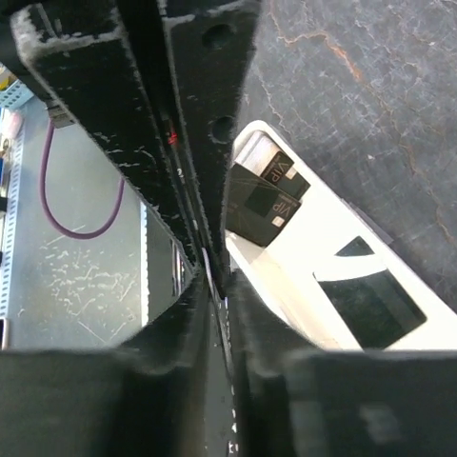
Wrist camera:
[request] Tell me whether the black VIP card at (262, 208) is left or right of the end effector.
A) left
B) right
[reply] B) right
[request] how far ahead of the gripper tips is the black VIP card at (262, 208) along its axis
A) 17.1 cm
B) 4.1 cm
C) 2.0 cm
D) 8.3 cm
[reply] A) 17.1 cm
